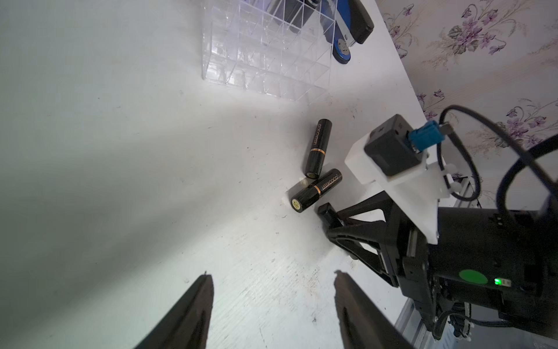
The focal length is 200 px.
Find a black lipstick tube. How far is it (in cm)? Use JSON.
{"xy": [320, 141], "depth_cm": 25.1}
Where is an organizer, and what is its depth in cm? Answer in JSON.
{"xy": [268, 40], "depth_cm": 26.0}
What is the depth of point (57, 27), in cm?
15.4
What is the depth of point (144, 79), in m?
0.177
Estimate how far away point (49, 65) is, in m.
0.147
